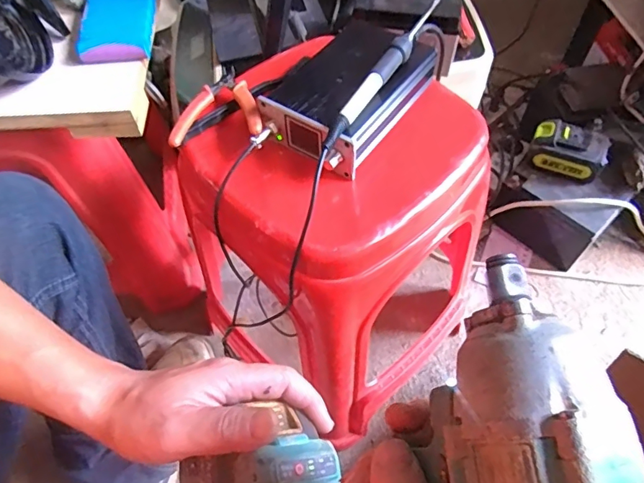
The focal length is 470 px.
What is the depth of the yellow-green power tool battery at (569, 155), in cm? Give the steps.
Edges: (532, 139), (607, 163)
Physical size ≈ 13.5 cm
Size in the image = sqrt((607 - 532)^2 + (163 - 139)^2) = 79 px
Depth = focal length * physical size / size in the image = 470 * 13.5 / 79 = 80.3 cm
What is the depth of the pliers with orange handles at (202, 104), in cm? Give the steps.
Edges: (168, 139), (262, 123)
Physical size ≈ 9.5 cm
Size in the image = sqrt((262 - 168)^2 + (139 - 123)^2) = 95 px
Depth = focal length * physical size / size in the image = 470 * 9.5 / 95 = 47.0 cm
